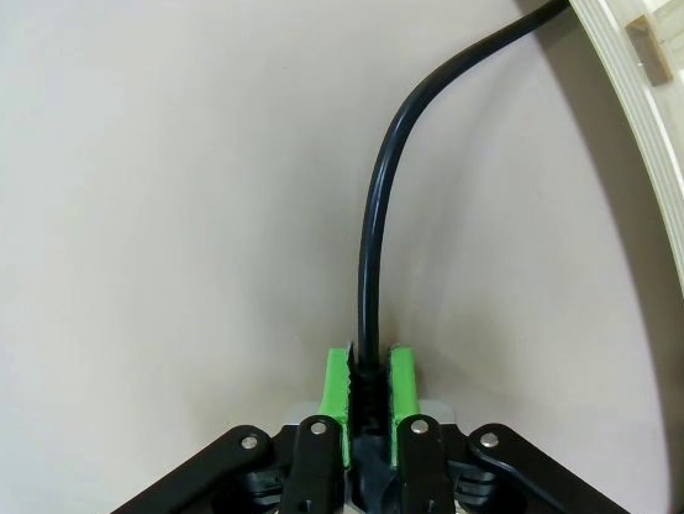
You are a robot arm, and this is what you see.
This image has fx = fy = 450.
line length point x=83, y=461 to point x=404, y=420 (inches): 6
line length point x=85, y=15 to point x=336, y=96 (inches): 5
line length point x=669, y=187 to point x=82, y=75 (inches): 9
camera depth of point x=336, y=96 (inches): 6
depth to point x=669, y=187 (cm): 11
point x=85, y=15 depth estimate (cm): 16
